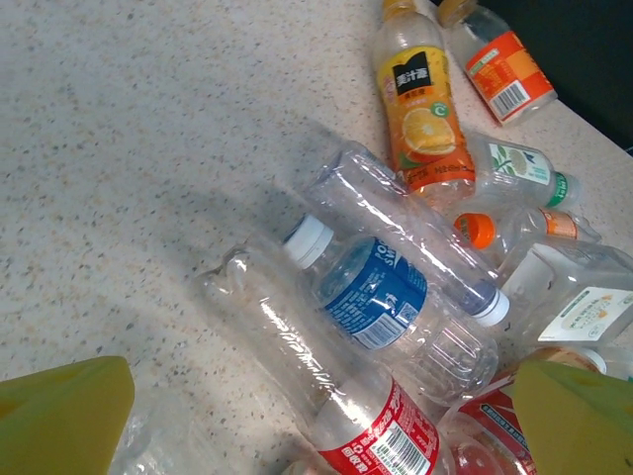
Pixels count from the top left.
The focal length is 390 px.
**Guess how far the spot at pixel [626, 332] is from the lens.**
17.4 inches

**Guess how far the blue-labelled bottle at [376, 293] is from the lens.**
8.9 inches

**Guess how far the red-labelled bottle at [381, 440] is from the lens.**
7.9 inches

